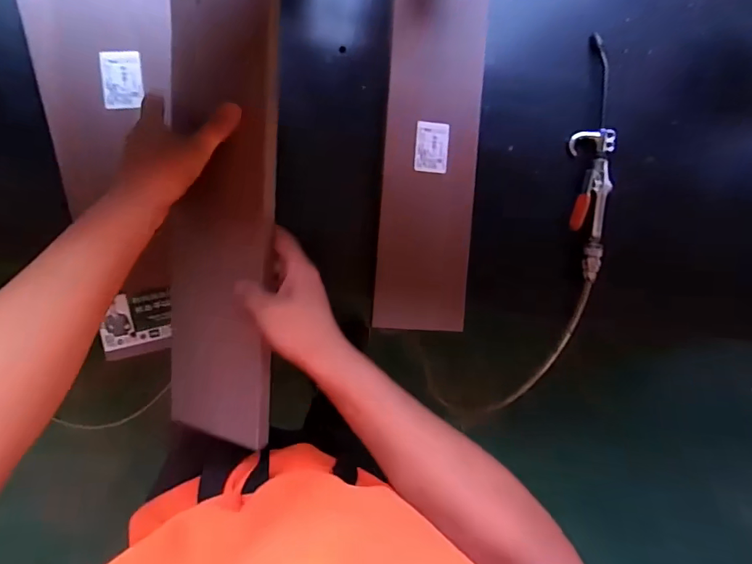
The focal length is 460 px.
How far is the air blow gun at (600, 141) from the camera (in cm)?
61.5
